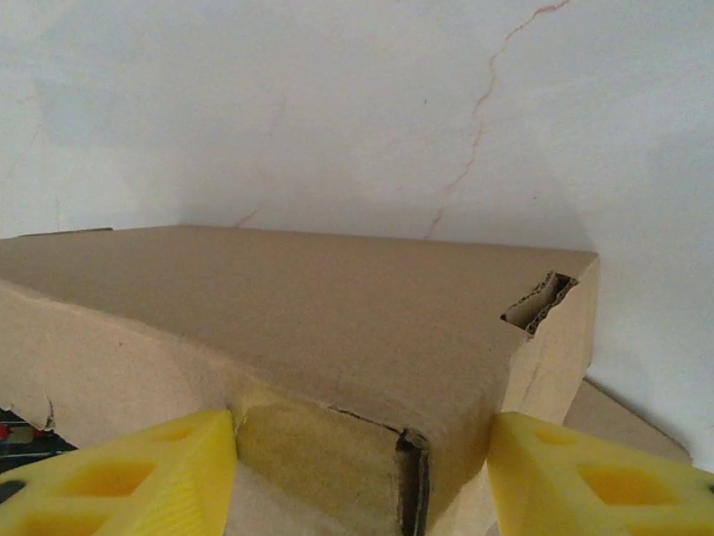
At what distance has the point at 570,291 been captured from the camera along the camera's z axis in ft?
0.478

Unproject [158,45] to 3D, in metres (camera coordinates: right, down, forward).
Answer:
(-0.137, -0.154, 0.317)

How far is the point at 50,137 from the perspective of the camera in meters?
0.427

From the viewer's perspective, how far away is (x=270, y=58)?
0.264 metres

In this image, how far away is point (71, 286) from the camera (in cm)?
13.8

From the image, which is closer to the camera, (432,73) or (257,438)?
(257,438)

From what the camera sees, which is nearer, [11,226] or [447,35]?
[447,35]

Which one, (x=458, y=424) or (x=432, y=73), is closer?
(x=458, y=424)

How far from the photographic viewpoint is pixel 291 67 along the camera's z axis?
0.258 m

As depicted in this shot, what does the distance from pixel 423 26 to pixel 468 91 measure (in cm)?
3.8

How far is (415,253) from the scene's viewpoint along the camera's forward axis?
0.200 metres

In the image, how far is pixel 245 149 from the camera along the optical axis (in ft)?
0.947

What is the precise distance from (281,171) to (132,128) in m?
0.156

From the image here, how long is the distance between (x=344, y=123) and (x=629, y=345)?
0.558 ft

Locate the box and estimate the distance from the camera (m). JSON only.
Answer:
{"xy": [313, 305], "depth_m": 0.125}

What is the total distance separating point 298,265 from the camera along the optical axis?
0.178m

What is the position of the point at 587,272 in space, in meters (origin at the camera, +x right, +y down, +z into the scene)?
(0.084, 0.002, 0.167)

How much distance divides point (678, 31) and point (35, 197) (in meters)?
0.537
